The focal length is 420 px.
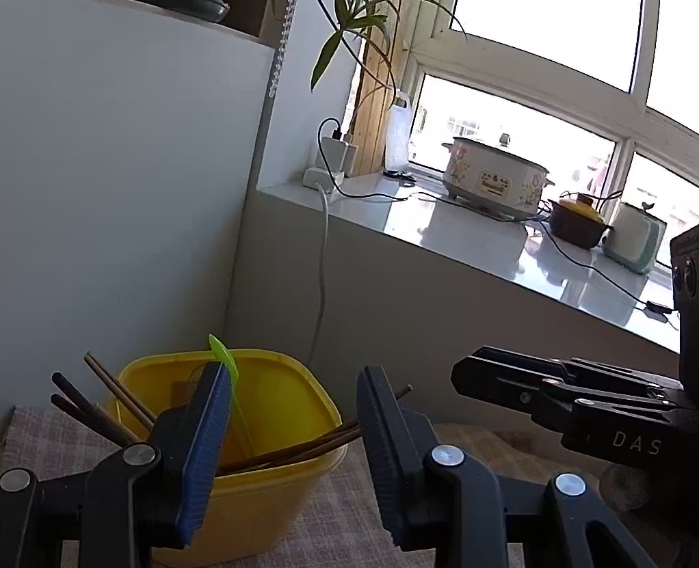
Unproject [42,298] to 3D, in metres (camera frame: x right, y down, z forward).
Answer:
(-0.264, 0.015, 0.294)

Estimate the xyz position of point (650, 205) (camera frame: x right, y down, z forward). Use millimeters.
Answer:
(812, -195, 900)

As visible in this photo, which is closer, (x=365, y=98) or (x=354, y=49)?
(x=354, y=49)

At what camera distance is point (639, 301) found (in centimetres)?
61.8

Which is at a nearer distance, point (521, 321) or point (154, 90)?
point (154, 90)

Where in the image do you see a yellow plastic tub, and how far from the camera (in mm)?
[254, 511], 227 mm

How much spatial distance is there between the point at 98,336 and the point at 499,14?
4.188 feet

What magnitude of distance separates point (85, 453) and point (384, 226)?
45.3 cm

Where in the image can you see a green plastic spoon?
[233, 370]

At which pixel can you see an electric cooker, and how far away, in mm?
(493, 176), 901 mm

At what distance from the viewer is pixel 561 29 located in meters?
0.96

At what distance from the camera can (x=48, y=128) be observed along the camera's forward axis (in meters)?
0.24

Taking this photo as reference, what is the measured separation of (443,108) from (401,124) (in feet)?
0.53

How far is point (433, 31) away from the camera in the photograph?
1.06 m

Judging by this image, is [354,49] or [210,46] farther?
[354,49]

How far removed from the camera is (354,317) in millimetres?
579

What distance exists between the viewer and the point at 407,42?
1080 mm

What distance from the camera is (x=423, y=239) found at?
564 mm

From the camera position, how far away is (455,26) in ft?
3.46

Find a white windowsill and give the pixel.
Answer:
(483,241)

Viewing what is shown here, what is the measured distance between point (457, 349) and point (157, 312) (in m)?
0.39
